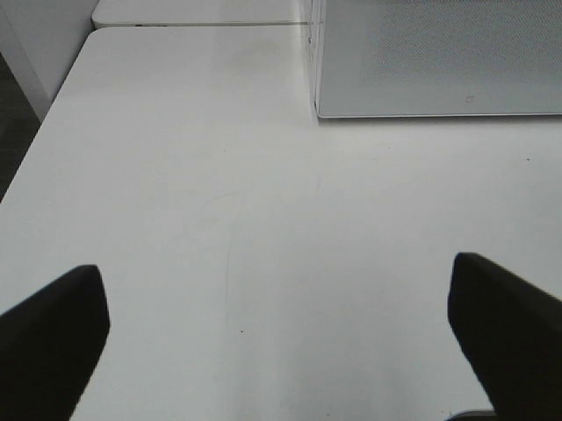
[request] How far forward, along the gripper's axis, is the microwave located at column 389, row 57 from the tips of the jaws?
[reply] approx. 14.8 inches
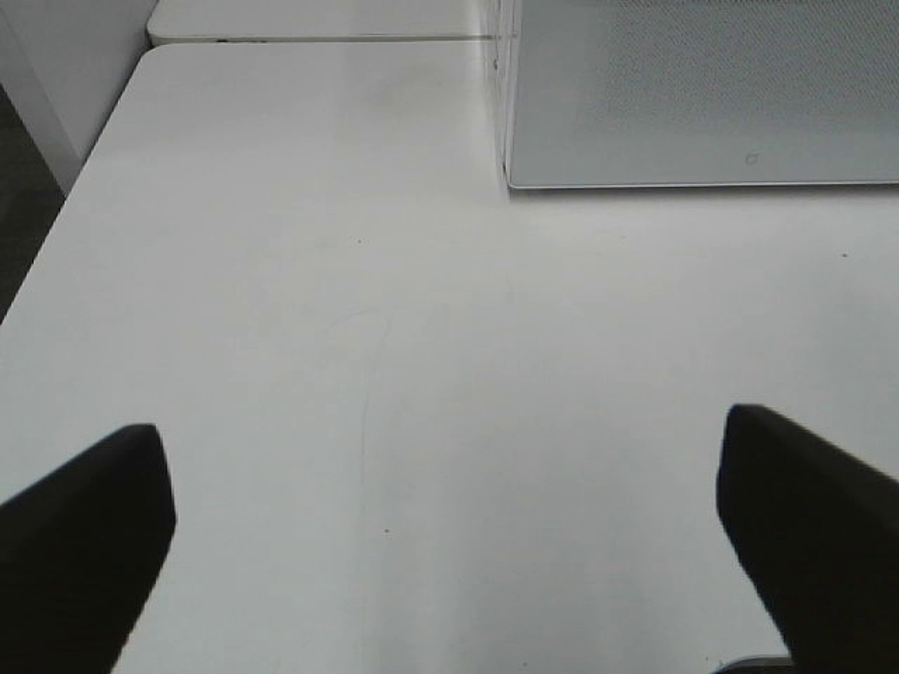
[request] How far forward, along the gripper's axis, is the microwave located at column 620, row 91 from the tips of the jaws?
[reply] approx. 15.2 inches
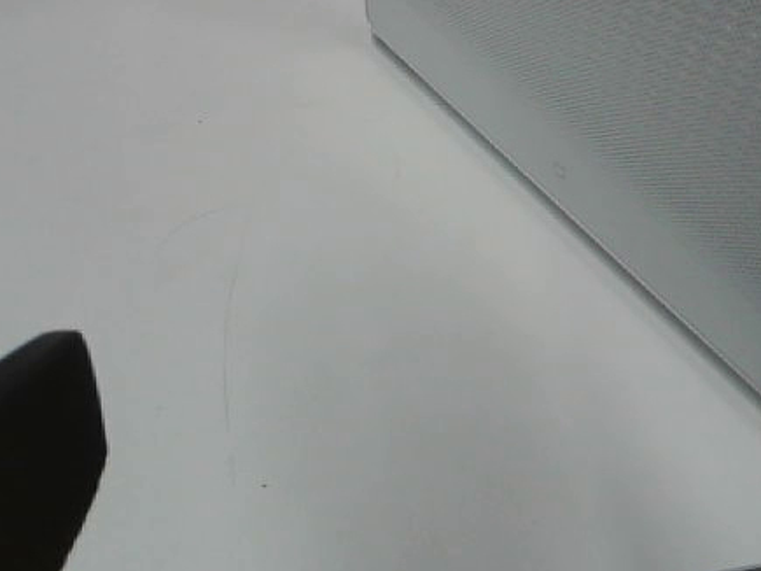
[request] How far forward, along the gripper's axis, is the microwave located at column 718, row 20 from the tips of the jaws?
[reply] approx. 7.7 inches
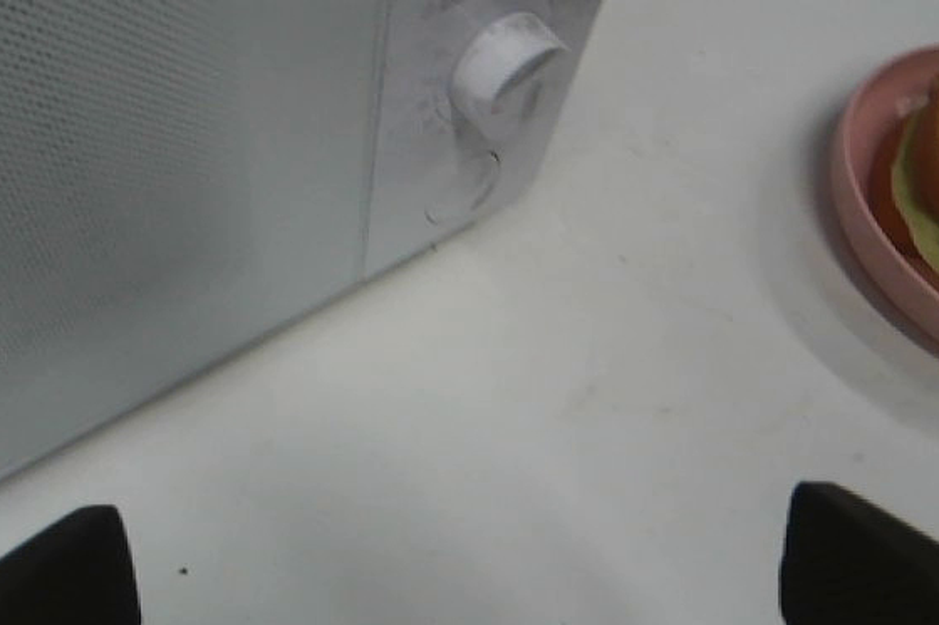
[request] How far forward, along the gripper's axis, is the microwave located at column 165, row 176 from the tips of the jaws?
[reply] approx. 4.7 inches
